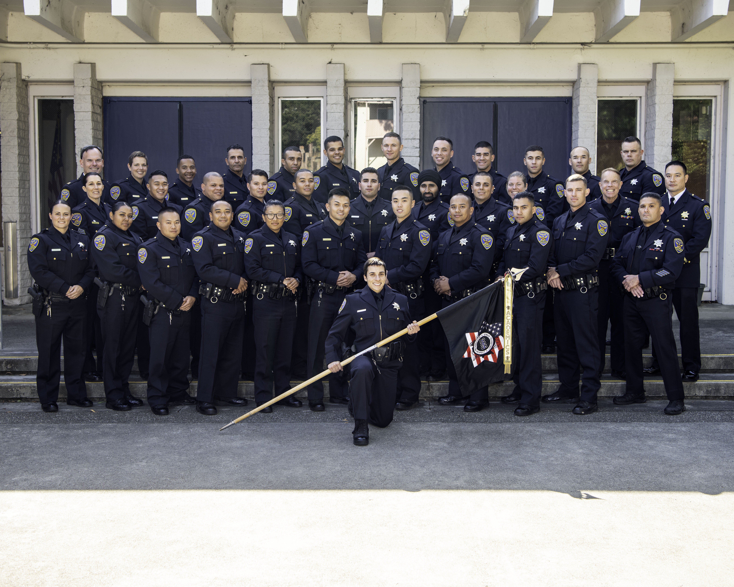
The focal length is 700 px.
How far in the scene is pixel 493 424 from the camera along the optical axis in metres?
6.14

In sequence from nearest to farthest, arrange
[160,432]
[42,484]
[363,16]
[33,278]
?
[42,484]
[160,432]
[33,278]
[363,16]

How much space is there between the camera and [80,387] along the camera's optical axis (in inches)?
270

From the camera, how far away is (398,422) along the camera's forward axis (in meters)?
6.27

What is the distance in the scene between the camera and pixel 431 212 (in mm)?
7496

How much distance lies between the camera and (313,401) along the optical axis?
671 cm

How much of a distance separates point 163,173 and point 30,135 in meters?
4.86

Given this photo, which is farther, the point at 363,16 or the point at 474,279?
the point at 363,16

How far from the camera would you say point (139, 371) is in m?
7.70

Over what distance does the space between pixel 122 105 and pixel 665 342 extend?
8.74 m

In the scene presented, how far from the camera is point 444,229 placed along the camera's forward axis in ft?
24.3

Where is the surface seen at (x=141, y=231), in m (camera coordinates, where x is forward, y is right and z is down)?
(7.49, -2.43, -0.67)

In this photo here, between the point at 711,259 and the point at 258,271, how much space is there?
804 cm

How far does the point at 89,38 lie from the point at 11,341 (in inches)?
194

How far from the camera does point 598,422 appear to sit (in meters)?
6.19

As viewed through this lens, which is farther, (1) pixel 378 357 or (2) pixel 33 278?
(2) pixel 33 278

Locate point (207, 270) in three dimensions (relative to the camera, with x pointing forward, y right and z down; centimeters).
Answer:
(653, -149, -22)

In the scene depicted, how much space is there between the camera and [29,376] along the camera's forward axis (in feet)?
25.0

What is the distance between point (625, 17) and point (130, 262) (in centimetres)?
721

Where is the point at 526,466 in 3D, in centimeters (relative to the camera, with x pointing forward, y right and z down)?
(505, 116, 126)

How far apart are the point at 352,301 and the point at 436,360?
1.59m

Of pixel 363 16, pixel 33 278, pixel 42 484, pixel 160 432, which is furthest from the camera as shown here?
pixel 363 16

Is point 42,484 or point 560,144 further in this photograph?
point 560,144
